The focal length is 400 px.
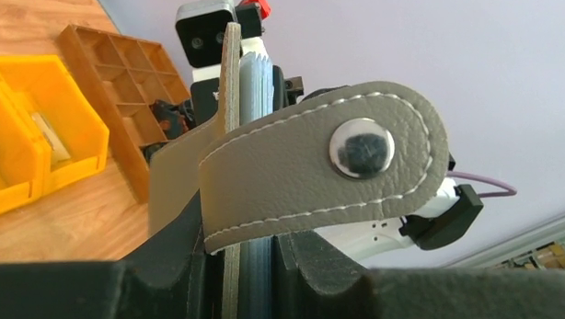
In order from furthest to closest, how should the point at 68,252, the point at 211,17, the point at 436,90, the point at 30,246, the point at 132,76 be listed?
the point at 436,90 → the point at 132,76 → the point at 68,252 → the point at 30,246 → the point at 211,17

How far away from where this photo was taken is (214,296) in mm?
94

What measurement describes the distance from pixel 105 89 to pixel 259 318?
0.657 m

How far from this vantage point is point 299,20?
844mm

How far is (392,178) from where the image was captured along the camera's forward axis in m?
0.071

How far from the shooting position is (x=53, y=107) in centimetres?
56.4

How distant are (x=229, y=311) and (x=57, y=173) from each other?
0.487 meters

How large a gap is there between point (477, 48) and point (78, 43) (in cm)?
73.2

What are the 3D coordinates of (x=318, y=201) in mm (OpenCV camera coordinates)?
(7, 8, 77)

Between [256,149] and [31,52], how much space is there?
27.56 inches

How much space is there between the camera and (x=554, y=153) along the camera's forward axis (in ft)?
2.559

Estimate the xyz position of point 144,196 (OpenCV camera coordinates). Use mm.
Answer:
(-232, 62, 649)

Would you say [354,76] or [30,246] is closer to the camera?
[30,246]

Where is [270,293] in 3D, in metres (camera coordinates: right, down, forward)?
(-0.003, 0.032, 0.095)

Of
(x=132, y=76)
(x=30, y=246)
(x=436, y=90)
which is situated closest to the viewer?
(x=30, y=246)

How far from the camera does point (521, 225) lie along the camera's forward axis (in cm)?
82.7

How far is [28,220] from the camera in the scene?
0.474 metres

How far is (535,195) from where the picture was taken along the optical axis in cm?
80.8

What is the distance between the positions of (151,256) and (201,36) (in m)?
0.218

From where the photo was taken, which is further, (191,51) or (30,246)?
(30,246)

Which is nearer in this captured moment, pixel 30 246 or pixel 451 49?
pixel 30 246

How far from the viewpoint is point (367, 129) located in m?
0.072

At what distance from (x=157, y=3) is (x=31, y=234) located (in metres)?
0.648
